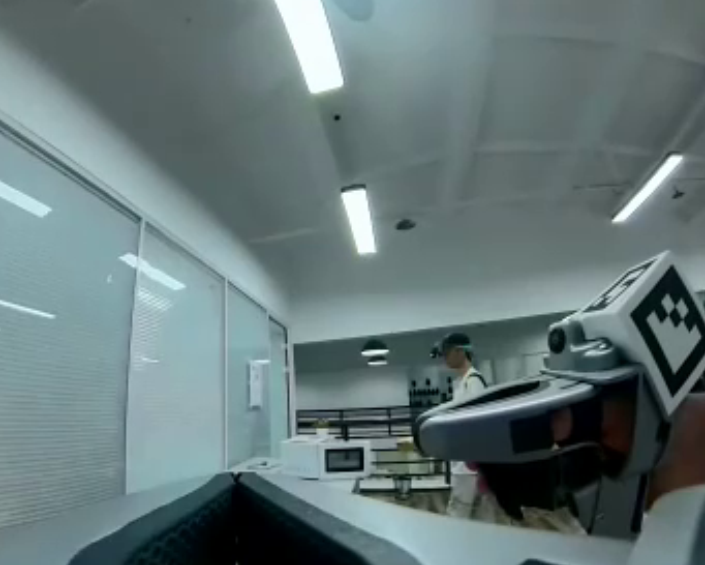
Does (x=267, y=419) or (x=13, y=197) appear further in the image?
(x=267, y=419)

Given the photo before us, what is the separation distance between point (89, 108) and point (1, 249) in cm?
107.0

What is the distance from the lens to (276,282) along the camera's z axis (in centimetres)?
424.4

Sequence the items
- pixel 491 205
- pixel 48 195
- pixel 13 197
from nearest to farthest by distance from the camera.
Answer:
pixel 13 197
pixel 48 195
pixel 491 205

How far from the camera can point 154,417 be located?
56.24 inches

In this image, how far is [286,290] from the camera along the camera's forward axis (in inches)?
187.07

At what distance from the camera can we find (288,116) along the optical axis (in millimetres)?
2457

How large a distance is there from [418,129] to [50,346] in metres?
3.296

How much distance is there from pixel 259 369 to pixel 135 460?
1.981 metres

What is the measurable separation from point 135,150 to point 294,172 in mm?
1617

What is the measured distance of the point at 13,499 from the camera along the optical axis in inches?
19.82

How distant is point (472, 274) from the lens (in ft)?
15.557

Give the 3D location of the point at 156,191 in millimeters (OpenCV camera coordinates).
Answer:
(-1304, -689, 1852)

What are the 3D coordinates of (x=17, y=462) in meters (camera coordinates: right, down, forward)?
(-1.181, 0.669, 0.575)

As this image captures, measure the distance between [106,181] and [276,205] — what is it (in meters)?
2.146

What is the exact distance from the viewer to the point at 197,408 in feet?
6.226

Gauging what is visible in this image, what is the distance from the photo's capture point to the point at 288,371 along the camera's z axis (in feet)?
13.935

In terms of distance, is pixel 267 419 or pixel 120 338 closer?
pixel 120 338

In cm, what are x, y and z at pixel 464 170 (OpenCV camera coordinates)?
(126.6, -122.0, 358.9)

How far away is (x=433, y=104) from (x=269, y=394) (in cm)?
333.5

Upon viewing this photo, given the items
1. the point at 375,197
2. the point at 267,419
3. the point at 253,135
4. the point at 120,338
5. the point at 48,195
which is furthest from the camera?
the point at 375,197

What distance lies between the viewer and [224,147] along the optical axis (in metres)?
2.560
